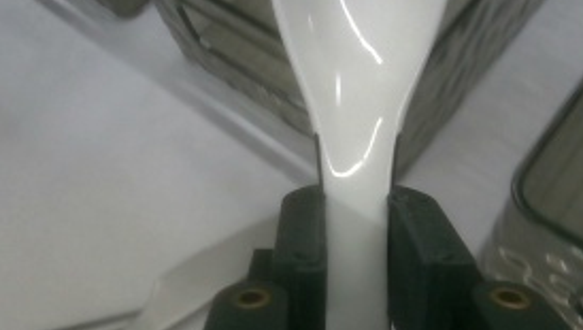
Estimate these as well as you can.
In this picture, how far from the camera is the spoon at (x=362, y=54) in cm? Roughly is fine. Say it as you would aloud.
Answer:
Nine centimetres.
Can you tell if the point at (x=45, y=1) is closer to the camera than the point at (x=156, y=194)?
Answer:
No.
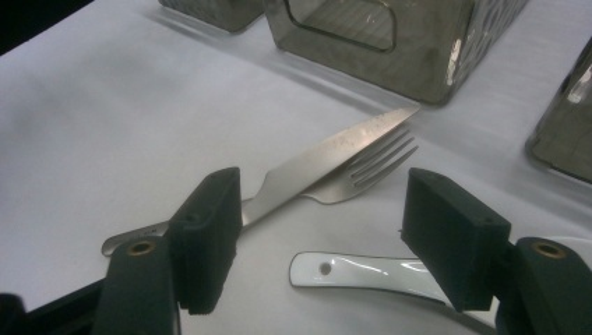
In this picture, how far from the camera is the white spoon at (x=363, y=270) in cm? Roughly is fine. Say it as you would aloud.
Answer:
Fourteen centimetres.
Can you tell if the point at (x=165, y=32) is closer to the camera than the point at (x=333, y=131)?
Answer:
No.
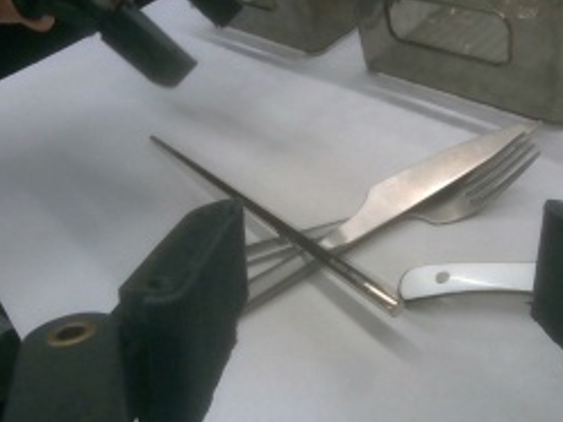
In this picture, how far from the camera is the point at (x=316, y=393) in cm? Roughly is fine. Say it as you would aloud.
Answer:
Nineteen centimetres.
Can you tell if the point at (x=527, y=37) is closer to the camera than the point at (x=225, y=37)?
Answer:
Yes.
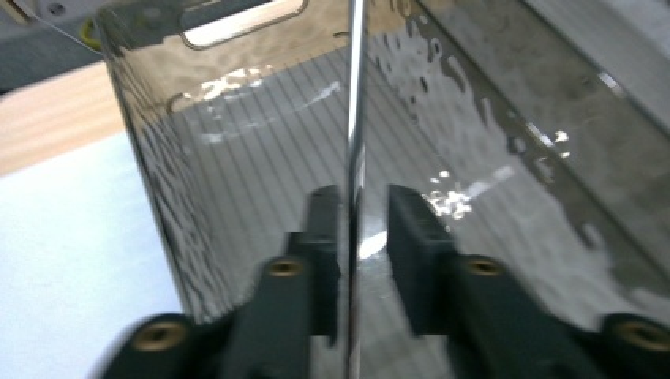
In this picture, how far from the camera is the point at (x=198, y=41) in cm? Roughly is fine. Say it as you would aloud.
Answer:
Twenty-two centimetres.
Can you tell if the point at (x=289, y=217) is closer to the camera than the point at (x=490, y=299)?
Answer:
No.
